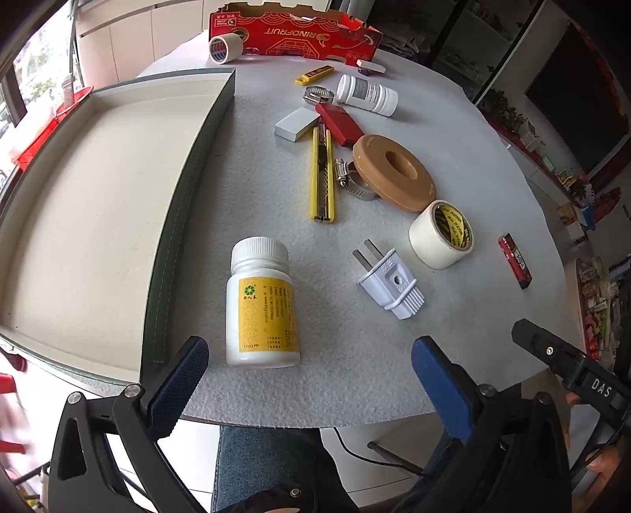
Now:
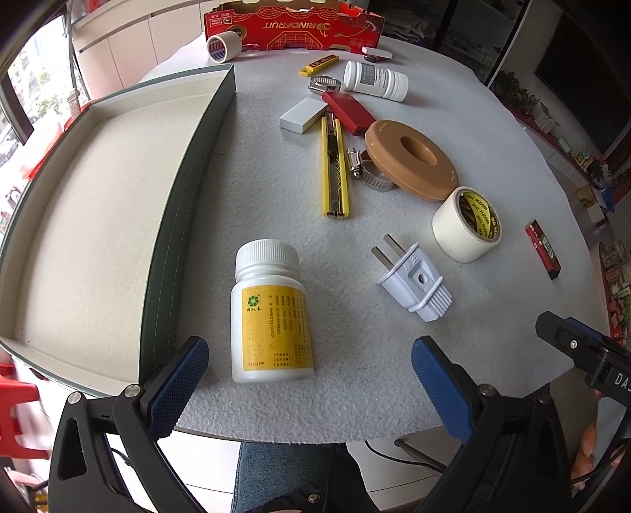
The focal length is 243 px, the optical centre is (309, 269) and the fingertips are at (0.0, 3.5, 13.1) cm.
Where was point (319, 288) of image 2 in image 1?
[304, 284]
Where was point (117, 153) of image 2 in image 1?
[116, 145]
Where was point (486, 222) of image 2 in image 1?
[459, 233]
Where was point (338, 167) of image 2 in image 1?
[327, 176]
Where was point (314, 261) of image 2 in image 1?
[300, 260]
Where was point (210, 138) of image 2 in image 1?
[209, 139]
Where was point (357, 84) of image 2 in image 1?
[349, 97]
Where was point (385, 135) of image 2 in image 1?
[372, 149]
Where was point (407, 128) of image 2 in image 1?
[392, 142]
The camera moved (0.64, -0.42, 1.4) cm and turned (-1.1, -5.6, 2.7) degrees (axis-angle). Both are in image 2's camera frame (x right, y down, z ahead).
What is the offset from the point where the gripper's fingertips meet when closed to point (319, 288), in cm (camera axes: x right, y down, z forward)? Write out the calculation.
In image 1: (304, 284)
Lens distortion: small
With the camera's turn undone = (304, 284) rotated by (1.1, 5.6, -2.7) degrees = (328, 279)
Shift in x = 328 − 319 = 9 px, too small to triangulate
Estimated depth ≈ 13.4 cm
Right of the camera = (x − centre x) × depth ÷ focal length = (319 − 309) × 13.4 ÷ 243 = 0.6 cm
Down from the camera = (y − centre y) × depth ÷ focal length = (288 − 269) × 13.4 ÷ 243 = 1.0 cm
Offset = (right, down, depth) − fingertips = (0.6, 1.0, 13.4) − (0.0, 3.5, 13.1) = (0.6, -2.5, 0.3) cm
Is that point where the fingertips would close? no
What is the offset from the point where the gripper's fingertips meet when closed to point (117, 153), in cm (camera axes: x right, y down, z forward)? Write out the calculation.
In image 1: (116, 145)
Lens distortion: too large to triangulate
Estimated depth ≈ 15.5 cm
Right of the camera ≈ -18.2 cm
Down from the camera ≈ -11.0 cm
Offset = (right, down, depth) − fingertips = (-18.2, -11.0, 15.5) − (0.0, 3.5, 13.1) = (-18.2, -14.5, 2.4) cm
Is that point where the fingertips would close? no
